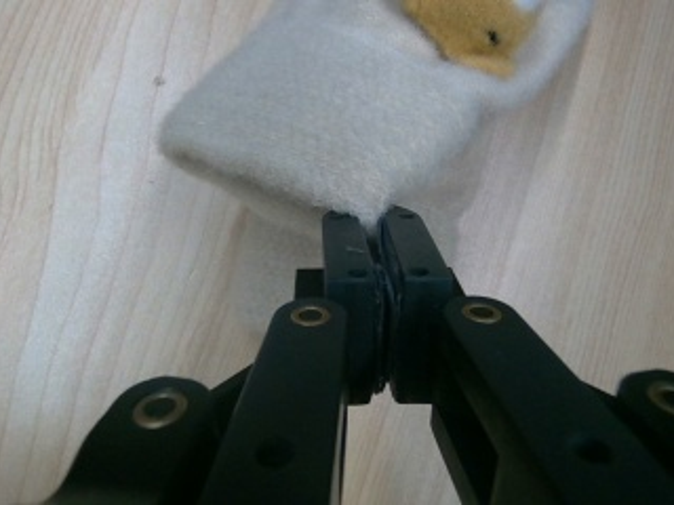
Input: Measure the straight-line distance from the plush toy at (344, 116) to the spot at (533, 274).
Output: Around 10.3 centimetres.
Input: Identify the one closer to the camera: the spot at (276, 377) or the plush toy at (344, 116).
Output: The spot at (276, 377), by the look of it.
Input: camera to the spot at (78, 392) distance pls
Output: It's roughly 15.7 centimetres from the lens.
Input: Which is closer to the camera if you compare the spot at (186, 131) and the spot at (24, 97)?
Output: That's the spot at (186, 131).
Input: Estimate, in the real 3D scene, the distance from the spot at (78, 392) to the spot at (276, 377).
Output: Around 12.8 centimetres, point to point.
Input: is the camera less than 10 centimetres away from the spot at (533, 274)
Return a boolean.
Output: false
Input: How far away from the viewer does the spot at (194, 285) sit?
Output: 16.7 centimetres.
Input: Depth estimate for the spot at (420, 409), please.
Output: Its depth is about 16.6 centimetres.
